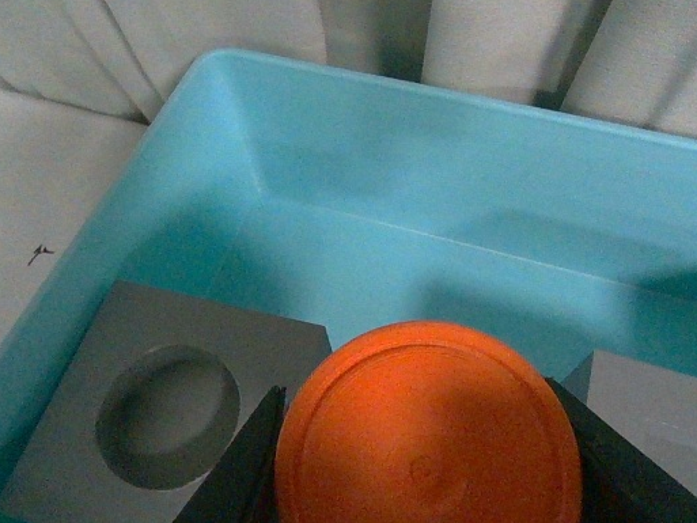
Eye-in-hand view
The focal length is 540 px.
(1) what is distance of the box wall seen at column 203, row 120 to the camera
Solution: From where the picture was taken, the box wall seen at column 203, row 120 is about 26.3 cm away.
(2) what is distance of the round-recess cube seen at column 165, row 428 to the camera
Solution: From where the picture was taken, the round-recess cube seen at column 165, row 428 is about 19.4 cm away.
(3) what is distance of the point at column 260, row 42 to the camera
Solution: From where the picture was taken, the point at column 260, row 42 is about 26.2 cm away.
